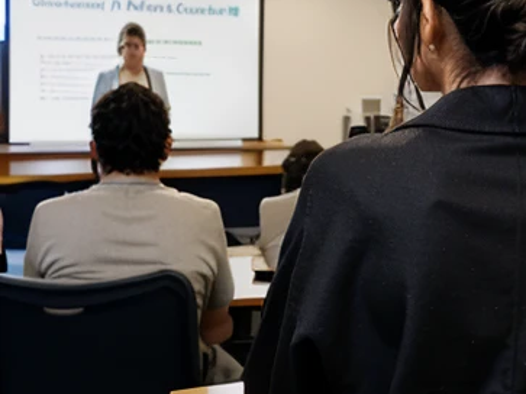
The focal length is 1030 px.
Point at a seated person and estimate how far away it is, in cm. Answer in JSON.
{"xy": [136, 222], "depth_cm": 238.8}
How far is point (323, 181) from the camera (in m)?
1.456
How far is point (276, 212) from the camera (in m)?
3.273
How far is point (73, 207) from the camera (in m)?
2.370
